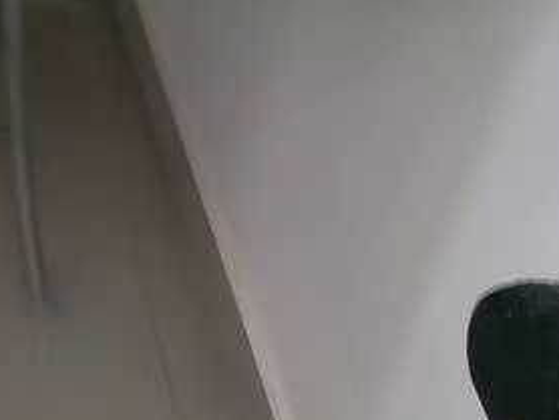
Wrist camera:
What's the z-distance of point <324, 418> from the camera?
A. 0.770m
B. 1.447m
A

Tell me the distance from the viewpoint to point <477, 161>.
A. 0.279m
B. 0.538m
B

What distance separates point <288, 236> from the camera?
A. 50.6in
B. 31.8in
B

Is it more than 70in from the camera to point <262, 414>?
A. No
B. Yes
A

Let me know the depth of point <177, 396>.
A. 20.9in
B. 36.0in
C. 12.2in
B

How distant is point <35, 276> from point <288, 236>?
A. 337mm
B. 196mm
A

